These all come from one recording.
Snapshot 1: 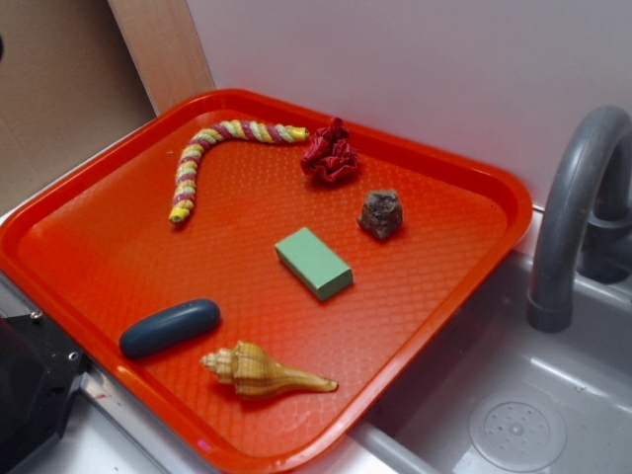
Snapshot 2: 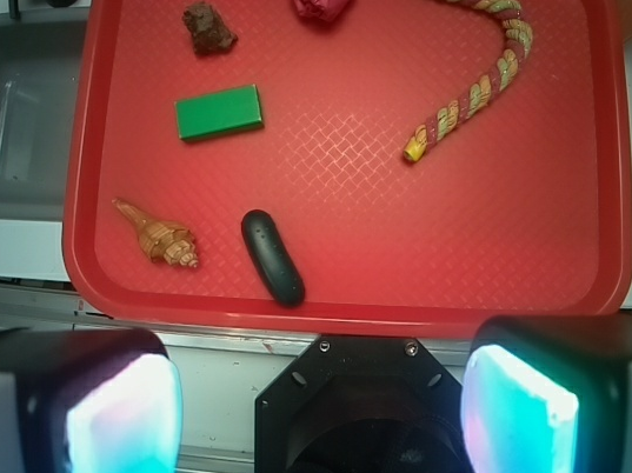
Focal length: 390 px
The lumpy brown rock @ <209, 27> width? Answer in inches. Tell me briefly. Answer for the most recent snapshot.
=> About 1.0 inches across.
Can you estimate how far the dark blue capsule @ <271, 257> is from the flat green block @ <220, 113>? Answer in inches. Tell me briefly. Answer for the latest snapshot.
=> About 4.3 inches apart.
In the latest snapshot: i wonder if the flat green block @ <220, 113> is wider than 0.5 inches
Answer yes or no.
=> Yes.
